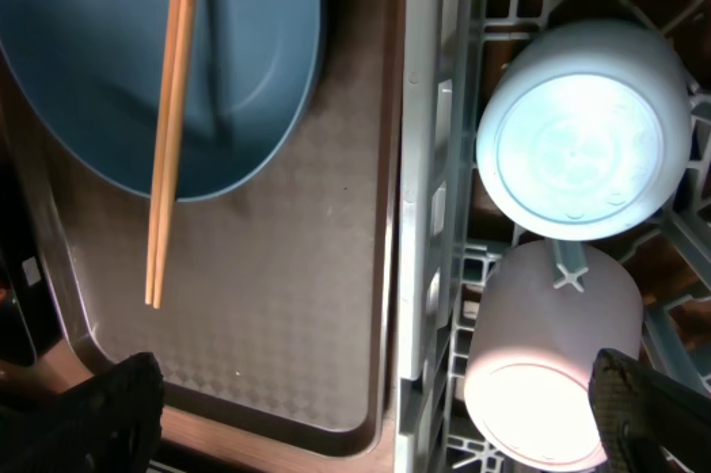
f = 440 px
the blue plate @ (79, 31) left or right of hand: left
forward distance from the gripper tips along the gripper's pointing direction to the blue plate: 224 mm
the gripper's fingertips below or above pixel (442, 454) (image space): above
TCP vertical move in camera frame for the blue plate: up
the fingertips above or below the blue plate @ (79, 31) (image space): below
